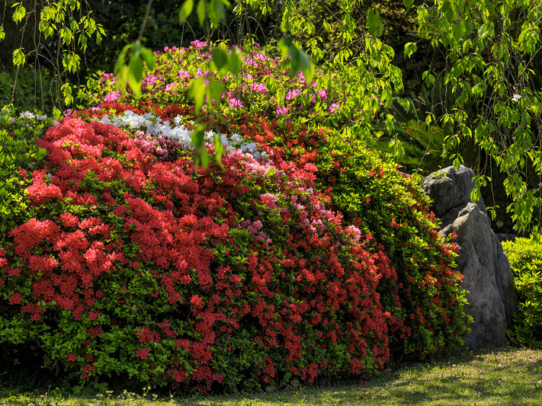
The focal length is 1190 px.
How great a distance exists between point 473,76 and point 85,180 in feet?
10.8

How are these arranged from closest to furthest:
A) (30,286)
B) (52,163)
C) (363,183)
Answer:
(30,286)
(52,163)
(363,183)

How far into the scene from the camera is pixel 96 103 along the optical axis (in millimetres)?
17685

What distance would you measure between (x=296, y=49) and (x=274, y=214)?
20.1 feet

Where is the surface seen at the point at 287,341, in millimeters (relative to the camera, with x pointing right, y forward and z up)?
(139, 9874, -1153)

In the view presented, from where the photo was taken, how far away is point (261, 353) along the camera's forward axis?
31.3 feet

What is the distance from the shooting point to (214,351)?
9.13 meters

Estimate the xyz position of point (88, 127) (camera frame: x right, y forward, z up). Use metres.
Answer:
(-1.72, 11.19, 0.71)

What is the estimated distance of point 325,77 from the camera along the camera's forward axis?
1169 cm

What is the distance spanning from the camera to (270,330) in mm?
9633

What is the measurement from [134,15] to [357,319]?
1855 cm

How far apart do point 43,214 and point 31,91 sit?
1455cm

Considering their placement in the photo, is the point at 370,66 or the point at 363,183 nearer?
the point at 370,66

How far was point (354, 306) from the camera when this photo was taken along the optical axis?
10.9 meters

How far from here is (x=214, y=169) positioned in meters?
10.9

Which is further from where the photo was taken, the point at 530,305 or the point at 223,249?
the point at 530,305

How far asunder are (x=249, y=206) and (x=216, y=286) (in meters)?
1.44

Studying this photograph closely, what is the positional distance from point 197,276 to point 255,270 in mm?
676

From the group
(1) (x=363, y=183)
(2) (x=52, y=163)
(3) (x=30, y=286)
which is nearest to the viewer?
(3) (x=30, y=286)

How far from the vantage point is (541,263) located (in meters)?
13.9

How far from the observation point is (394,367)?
1190 centimetres

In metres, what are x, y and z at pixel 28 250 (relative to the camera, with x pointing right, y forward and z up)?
(-1.75, 8.60, -0.34)

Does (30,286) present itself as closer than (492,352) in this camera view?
Yes
